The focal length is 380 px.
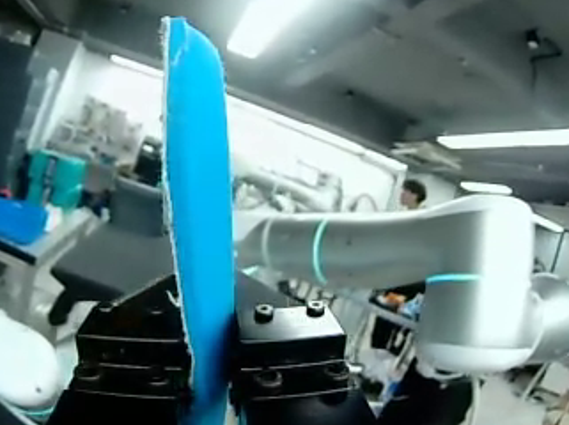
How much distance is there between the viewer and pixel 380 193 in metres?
4.788

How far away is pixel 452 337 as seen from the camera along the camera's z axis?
13.17 inches

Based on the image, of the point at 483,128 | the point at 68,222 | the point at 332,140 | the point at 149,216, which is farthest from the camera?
the point at 332,140

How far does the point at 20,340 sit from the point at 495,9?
296.9 cm

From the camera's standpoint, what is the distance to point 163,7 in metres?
3.262

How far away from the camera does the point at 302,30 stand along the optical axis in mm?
3138

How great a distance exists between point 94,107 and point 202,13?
62.91 inches

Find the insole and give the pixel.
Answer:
(201, 236)

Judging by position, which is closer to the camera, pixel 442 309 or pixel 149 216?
pixel 442 309

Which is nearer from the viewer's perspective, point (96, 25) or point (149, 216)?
point (149, 216)

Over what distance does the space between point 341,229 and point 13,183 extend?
1666 mm

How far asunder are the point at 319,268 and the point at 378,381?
181.8 centimetres

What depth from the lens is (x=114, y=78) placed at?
378.4 cm

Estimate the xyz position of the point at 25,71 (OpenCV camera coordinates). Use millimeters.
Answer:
(-1140, -595, 1286)

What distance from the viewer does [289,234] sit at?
1.737 feet

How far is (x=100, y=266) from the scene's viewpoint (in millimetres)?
1364

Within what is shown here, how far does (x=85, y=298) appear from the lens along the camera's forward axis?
1.166m

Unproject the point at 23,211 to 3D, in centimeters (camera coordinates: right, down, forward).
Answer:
(-99.8, 3.8, 120.8)
